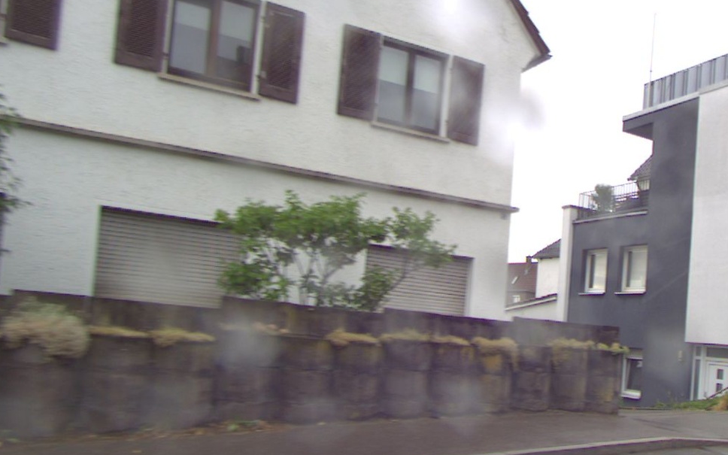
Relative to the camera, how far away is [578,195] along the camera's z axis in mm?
23147

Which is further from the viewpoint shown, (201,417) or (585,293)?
(585,293)

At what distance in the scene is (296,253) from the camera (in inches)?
429

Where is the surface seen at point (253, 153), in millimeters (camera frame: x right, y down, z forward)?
(-1483, -977, 10803)

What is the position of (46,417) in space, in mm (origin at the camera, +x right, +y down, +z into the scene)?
(-2577, 1519, 6461)

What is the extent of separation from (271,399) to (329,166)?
4.54 meters

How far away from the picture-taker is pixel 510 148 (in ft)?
40.6

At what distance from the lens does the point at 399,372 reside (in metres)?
7.78

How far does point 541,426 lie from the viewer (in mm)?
8414

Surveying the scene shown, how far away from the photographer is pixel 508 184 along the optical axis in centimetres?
1223

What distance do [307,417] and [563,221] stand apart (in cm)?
1754

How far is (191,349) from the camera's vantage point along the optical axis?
22.8ft

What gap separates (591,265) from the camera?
23177 millimetres

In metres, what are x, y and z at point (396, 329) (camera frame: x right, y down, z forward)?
(0.36, 1.05, 7.94)

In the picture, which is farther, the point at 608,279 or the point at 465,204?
the point at 608,279

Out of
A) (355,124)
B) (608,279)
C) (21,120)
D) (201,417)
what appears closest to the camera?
(201,417)

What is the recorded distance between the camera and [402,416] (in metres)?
7.56

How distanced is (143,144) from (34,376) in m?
4.46

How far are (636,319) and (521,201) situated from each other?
9.49m

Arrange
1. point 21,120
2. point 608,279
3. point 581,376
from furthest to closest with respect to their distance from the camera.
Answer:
point 608,279 → point 21,120 → point 581,376

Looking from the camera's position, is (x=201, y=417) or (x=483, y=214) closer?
(x=201, y=417)

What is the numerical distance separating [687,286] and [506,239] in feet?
27.6

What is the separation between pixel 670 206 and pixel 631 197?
80.9 inches
